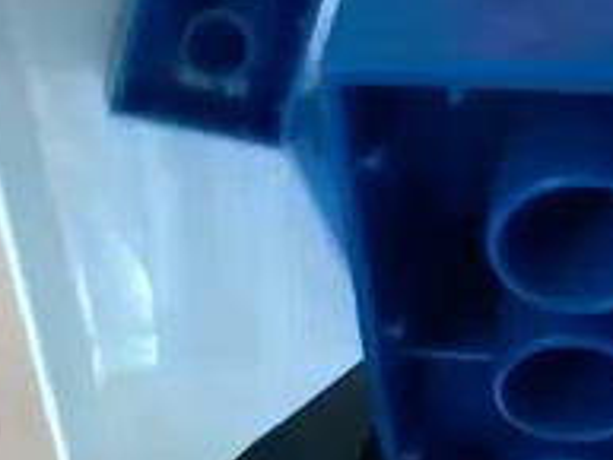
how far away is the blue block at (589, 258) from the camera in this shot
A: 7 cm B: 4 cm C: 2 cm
A
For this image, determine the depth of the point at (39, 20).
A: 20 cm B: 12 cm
A
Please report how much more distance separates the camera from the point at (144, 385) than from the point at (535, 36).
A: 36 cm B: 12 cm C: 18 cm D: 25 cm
C
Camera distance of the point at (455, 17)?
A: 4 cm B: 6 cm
B
